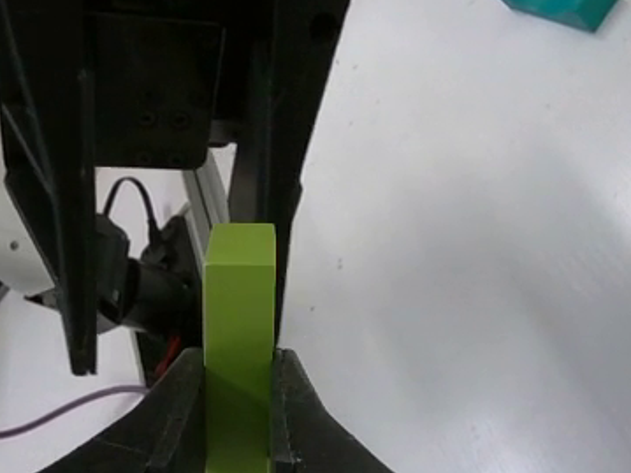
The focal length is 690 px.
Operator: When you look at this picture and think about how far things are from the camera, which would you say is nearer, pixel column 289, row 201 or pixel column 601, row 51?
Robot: pixel column 289, row 201
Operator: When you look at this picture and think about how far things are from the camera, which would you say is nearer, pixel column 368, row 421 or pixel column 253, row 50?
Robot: pixel column 253, row 50
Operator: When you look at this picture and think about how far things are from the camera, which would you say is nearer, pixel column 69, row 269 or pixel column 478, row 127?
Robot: pixel column 69, row 269
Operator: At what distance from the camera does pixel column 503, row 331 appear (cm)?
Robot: 40.8
